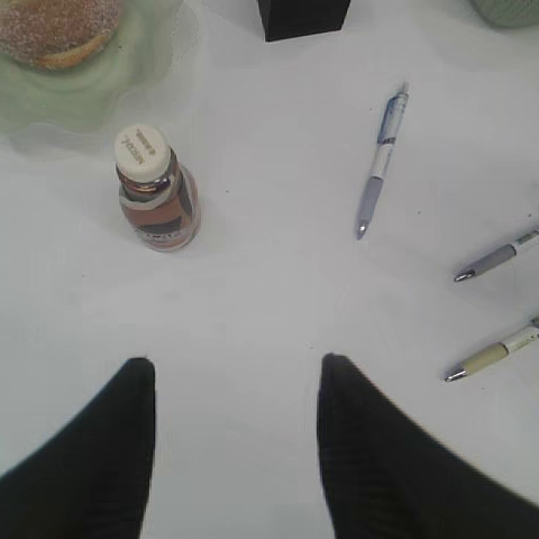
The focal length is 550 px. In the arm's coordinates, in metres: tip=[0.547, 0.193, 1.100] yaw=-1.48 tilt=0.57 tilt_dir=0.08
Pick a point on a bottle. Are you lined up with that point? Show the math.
Bottle: at (160, 193)
Where the gripper would land: (225, 374)
Error right in the picture ≈ -0.044 m
Error up in the picture ≈ 0.113 m
Picture right, in the arm's axes = (cos(yaw), sin(yaw)) = (cos(-1.48), sin(-1.48)) = (0.091, -0.996)
Picture up, in the arm's axes = (-sin(yaw), cos(yaw)) = (0.996, 0.091)
Move = error right · picture right + error up · picture up = -0.044 · (0.091, -0.996) + 0.113 · (0.996, 0.091) = (0.109, 0.054) m
Goal = tip + move = (0.547, 0.193) + (0.109, 0.054) = (0.656, 0.247) m
Length of the move = √(0.109² + 0.054²) = 0.122 m
Lined up (within 0.02 m)? 0.122 ≥ 0.02, so no
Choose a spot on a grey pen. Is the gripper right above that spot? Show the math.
Grey pen: at (396, 106)
Where the gripper would land: (225, 374)
Error right in the picture ≈ 0.149 m
Error up in the picture ≈ 0.233 m
Picture right, in the arm's axes = (cos(yaw), sin(yaw)) = (cos(-1.48), sin(-1.48)) = (0.091, -0.996)
Picture up, in the arm's axes = (-sin(yaw), cos(yaw)) = (0.996, 0.091)
Move = error right · picture right + error up · picture up = 0.149 · (0.091, -0.996) + 0.233 · (0.996, 0.091) = (0.246, -0.127) m
Goal = tip + move = (0.547, 0.193) + (0.246, -0.127) = (0.793, 0.066) m
Length of the move = √(0.246² + (-0.127)²) = 0.277 m
Lined up (within 0.02 m)? 0.277 ≥ 0.02, so no
